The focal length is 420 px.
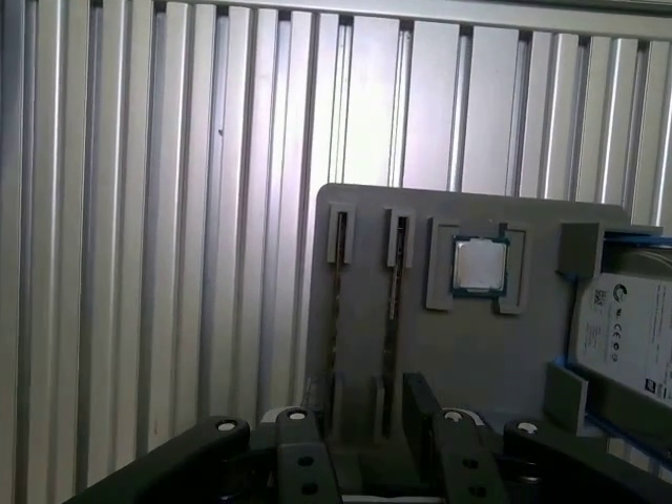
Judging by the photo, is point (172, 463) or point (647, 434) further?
point (647, 434)

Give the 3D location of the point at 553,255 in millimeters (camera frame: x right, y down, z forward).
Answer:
(141, -1, 268)

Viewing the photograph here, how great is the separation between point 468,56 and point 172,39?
191mm

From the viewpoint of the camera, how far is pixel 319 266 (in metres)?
0.266

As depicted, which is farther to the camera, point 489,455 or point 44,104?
point 44,104

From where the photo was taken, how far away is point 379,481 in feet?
0.898

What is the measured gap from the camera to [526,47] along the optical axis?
10.60 inches

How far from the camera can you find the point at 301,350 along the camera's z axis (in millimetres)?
276

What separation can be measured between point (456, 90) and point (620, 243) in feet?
0.443

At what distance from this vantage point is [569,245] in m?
0.257

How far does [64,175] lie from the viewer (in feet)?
0.872

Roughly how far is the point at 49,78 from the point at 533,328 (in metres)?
0.352

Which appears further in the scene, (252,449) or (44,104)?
(44,104)

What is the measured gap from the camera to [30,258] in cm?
26.9

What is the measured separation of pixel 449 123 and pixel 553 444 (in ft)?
0.712

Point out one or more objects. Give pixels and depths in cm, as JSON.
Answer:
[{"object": "ram", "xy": [394, 277], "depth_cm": 25.8}]

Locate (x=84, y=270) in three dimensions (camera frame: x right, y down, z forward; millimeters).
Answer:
(-166, 9, 270)

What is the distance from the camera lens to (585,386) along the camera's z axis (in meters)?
0.237
